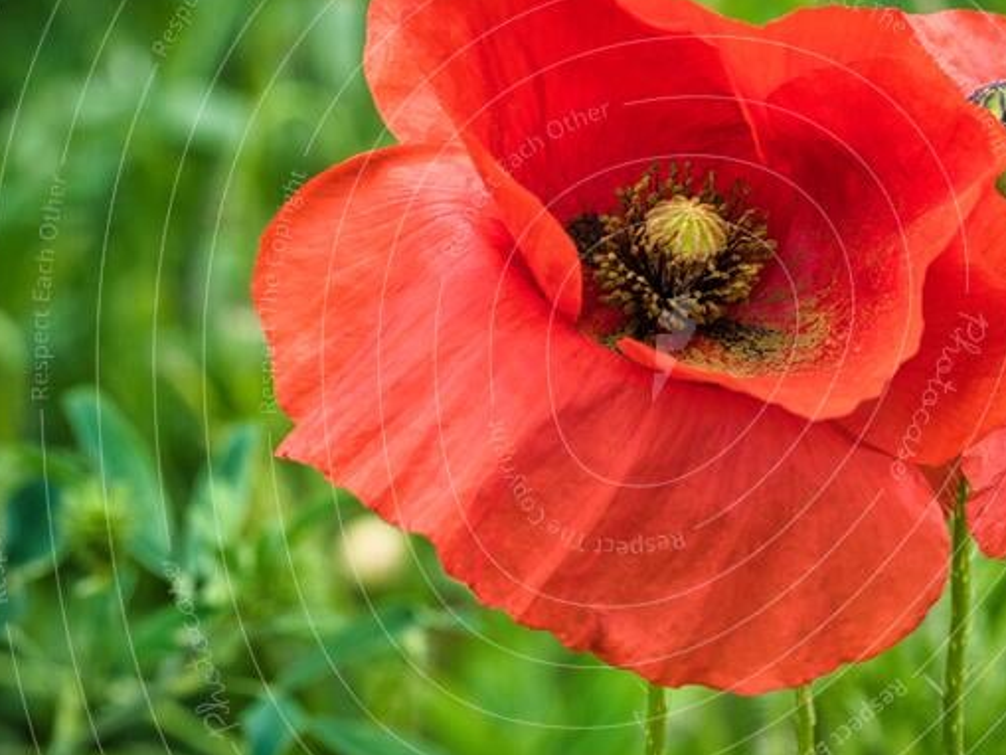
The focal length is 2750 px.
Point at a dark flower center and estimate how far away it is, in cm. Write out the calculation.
Position in the image: (674, 251)
Edges: (584, 261), (771, 242)
Size in the image = √((771 - 584)² + (261 - 242)²) = 188 px
Actual size ≈ 2.0 cm
Distance from the camera = focal length × actual size / size in the image = 2750 × 2.0 / 188 = 29.3 cm
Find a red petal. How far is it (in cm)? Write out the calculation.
Position in the image: (576, 451)
Edges: (261, 250), (890, 641)
Size in the image = √((890 - 261)² + (641 - 250)²) = 741 px
Actual size ≈ 7.4 cm
Distance from the camera = focal length × actual size / size in the image = 2750 × 7.4 / 741 = 27.5 cm
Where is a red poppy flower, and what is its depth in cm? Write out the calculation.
Position in the image: (663, 303)
Edges: (366, 72), (977, 463)
Size in the image = √((977 - 366)² + (463 - 72)²) = 725 px
Actual size ≈ 7.3 cm
Distance from the camera = focal length × actual size / size in the image = 2750 × 7.3 / 725 = 27.7 cm
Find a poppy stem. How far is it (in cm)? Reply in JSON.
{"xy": [957, 692], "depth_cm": 29.5}
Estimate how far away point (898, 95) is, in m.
0.28
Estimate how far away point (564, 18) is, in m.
0.28
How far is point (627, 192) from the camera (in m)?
0.30
